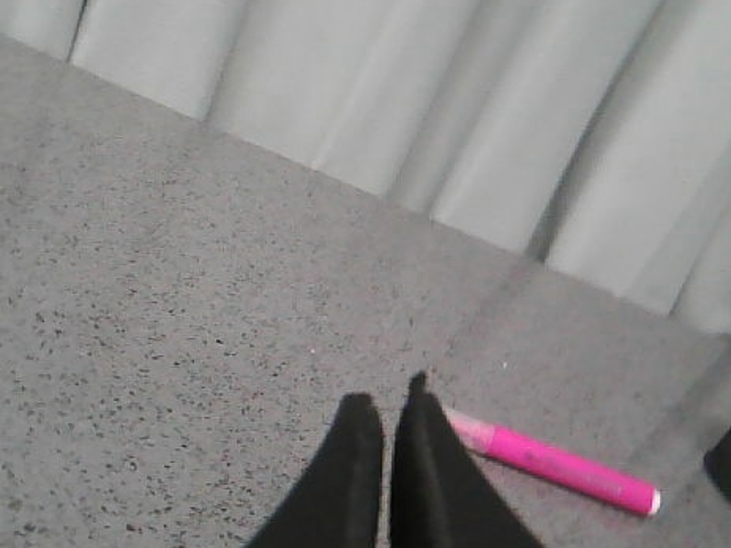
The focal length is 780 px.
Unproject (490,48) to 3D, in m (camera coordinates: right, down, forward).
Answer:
(0.098, -0.178, 0.601)

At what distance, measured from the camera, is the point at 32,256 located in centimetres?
36.9

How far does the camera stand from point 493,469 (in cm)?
39.1

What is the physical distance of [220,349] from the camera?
1.222 feet

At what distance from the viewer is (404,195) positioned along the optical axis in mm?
654

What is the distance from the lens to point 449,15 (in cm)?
55.7

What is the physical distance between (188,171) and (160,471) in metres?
0.264

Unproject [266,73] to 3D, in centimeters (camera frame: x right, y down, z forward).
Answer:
(-7.9, -15.9, 61.2)

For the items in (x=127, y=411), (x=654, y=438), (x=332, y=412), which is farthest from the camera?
(x=654, y=438)

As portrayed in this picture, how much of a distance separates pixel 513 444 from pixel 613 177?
12.82 inches

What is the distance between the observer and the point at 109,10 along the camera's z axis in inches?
21.96

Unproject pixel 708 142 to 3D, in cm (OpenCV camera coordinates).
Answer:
(27.4, -10.5, 61.1)

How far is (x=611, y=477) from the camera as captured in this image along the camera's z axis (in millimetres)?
403

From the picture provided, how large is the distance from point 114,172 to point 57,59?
0.159 m

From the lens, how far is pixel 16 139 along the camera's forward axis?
452mm

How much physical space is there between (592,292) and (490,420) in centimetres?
27.2

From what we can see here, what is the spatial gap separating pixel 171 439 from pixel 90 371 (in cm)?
4.5

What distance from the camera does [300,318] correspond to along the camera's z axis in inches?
16.84

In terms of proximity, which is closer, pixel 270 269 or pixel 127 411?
pixel 127 411

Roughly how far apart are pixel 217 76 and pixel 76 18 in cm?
10.5

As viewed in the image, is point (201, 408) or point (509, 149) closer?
point (201, 408)

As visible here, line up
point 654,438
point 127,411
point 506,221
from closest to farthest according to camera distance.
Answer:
point 127,411
point 654,438
point 506,221

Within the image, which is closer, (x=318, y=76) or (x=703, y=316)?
(x=318, y=76)
